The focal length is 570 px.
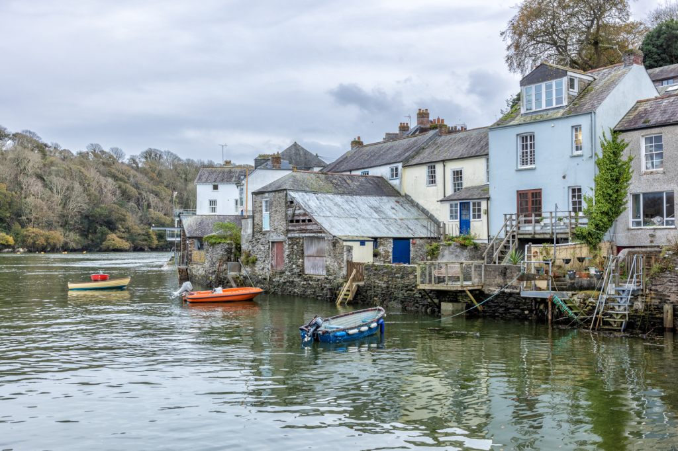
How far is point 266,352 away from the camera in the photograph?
19375 mm

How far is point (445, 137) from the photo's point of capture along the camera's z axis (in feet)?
145

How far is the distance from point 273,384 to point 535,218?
19728mm

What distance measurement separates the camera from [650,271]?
21.7 meters

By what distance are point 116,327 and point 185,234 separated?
3242 centimetres

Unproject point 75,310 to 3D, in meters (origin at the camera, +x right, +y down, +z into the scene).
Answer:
(-14.10, 4.55, 30.73)

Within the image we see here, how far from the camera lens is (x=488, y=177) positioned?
123 feet

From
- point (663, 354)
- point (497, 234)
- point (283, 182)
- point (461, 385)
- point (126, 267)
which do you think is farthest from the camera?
point (126, 267)

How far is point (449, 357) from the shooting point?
1833cm

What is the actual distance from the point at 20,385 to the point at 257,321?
12671 millimetres

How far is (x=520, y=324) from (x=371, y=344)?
749 centimetres

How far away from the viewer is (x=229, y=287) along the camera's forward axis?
42.9 meters

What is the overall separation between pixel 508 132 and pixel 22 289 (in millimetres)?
34883

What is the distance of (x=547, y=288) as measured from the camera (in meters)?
24.0

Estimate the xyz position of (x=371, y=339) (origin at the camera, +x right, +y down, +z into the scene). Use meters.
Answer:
(1.21, 4.29, 21.59)

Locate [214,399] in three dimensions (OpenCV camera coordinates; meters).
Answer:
(-2.98, 4.16, 13.72)

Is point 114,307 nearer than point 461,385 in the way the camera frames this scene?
No

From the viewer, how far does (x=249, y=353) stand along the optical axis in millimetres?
19109

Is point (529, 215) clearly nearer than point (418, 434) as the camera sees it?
No

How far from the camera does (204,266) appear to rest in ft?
159

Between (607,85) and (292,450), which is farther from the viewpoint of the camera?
(607,85)

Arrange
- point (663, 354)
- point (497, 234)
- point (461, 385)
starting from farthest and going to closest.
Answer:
point (497, 234), point (663, 354), point (461, 385)

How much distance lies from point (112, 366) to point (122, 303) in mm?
18031
